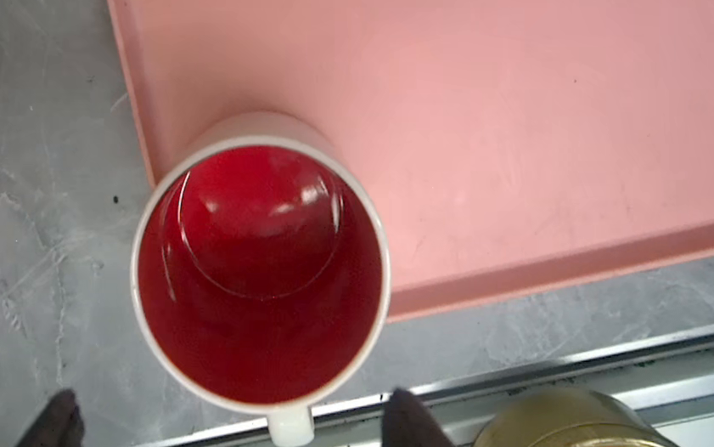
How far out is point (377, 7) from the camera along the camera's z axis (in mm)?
249

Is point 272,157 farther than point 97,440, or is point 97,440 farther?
point 97,440

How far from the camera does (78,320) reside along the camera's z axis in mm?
266

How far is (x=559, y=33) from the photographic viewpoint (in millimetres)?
265

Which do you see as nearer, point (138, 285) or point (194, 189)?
point (138, 285)

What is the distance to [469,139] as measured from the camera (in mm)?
270

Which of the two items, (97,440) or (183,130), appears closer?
(183,130)

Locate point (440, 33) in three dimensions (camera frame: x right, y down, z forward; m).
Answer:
(0.036, -0.079, 0.256)

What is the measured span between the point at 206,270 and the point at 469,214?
4.76 inches

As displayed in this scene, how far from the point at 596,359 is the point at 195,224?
0.201 meters

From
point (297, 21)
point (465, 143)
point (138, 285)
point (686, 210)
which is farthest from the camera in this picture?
point (686, 210)

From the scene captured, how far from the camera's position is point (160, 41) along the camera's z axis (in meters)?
0.236

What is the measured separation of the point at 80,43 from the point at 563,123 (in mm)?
220

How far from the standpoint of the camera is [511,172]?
0.910 ft

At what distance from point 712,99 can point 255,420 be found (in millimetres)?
248

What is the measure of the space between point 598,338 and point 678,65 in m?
0.120

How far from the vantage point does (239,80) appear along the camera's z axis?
0.247 meters

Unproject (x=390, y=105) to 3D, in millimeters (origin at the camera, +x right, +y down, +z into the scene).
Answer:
(14, -50, 261)

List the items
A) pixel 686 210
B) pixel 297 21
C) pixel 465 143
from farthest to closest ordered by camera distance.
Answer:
pixel 686 210 → pixel 465 143 → pixel 297 21

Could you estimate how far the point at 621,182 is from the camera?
11.26 inches

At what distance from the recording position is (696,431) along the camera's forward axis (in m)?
0.327

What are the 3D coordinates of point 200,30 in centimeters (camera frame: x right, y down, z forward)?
(-6.9, -8.0, 23.8)

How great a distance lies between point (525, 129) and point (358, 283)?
0.352 feet
